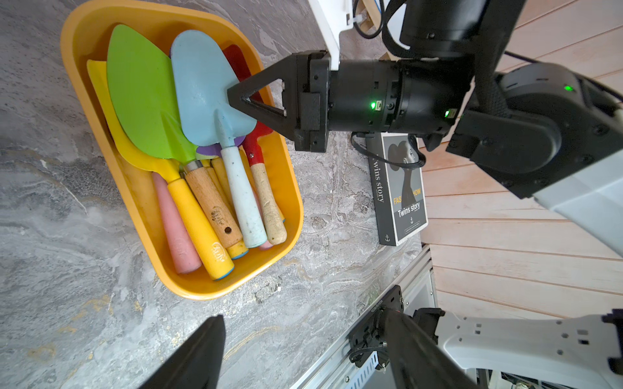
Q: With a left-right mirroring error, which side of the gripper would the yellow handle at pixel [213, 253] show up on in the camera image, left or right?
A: right
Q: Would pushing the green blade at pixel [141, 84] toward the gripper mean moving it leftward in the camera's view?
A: no
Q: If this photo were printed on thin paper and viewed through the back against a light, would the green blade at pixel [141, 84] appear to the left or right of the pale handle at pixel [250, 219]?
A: right
